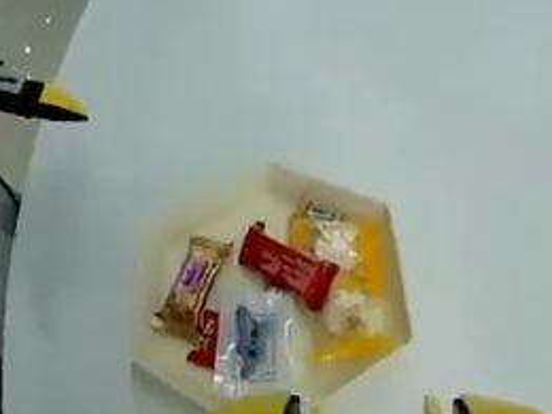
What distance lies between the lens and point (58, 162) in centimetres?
47.1

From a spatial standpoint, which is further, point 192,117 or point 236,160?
point 192,117

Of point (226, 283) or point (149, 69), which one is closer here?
point (226, 283)

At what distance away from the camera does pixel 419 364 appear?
11.53 inches

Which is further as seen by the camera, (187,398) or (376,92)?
(376,92)

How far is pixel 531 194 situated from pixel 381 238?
0.17 m

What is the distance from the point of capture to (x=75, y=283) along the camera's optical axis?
37.1 cm

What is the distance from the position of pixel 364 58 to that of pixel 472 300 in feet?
1.10

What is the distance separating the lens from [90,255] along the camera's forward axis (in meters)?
0.39

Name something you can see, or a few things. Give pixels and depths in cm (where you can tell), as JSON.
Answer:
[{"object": "red bar", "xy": [287, 266], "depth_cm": 32.2}, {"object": "hexagonal tray", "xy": [164, 351], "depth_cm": 31.3}, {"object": "clear packet", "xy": [251, 336]}, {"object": "brown-wrapped bar", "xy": [192, 287], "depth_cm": 32.7}]

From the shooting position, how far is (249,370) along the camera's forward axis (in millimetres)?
292

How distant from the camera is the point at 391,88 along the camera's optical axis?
484mm

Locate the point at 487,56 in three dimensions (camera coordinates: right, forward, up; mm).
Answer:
(269, 514, 201)

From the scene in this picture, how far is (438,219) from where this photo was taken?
36.7 centimetres

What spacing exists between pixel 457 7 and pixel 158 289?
1.913 feet

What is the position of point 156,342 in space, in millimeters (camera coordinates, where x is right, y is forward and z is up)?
(-93, 316, -99)

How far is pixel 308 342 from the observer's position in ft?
0.99

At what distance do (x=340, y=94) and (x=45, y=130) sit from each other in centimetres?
37.0
